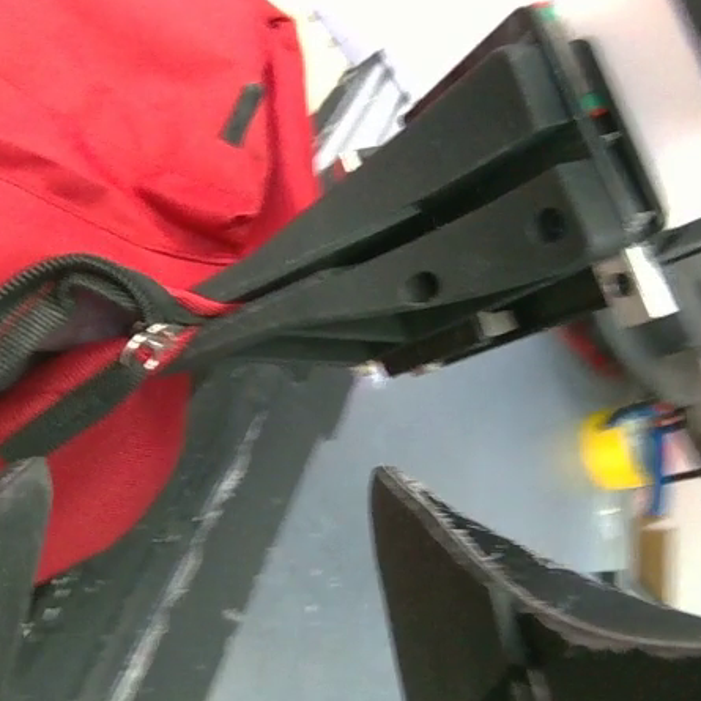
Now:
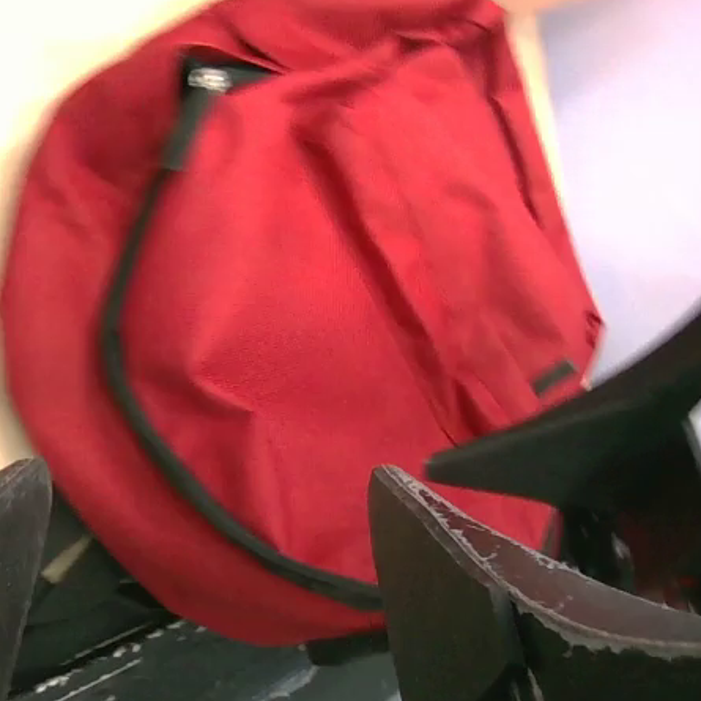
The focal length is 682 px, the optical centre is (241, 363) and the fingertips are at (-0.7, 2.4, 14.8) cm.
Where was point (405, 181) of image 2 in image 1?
out of view
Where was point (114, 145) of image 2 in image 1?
out of view
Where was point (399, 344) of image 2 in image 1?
[21, 187]
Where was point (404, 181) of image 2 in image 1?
out of view
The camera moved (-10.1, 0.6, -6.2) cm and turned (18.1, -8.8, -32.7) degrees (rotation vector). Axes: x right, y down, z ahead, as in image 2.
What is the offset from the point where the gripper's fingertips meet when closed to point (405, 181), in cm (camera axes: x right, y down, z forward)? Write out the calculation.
Match in image 1: out of view, so can't triangulate
Depth ≈ 35.4 cm
Right of the camera = (x − centre x) × depth / focal length = (405 − 241) × 35.4 / 682 = 8.5 cm
Down from the camera = (y − centre y) × depth / focal length = (181 − 363) × 35.4 / 682 = -9.4 cm
From the fingertips = (right, down, depth) − fingertips = (8.5, -9.4, 35.4) − (-0.7, 2.4, 14.8) = (9.2, -11.8, 20.6) cm
Would closing now pinch that exact spot? no
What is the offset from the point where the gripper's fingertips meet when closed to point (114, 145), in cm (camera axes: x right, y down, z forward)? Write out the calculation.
Match in image 1: out of view, so can't triangulate
Depth ≈ 29.5 cm
Right of the camera = (x − centre x) × depth / focal length = (114 − 241) × 29.5 / 682 = -5.5 cm
Down from the camera = (y − centre y) × depth / focal length = (145 − 363) × 29.5 / 682 = -9.4 cm
From the fingertips = (right, down, depth) − fingertips = (-5.5, -9.4, 29.5) − (-0.7, 2.4, 14.8) = (-4.8, -11.8, 14.7) cm
Would closing now pinch that exact spot? no
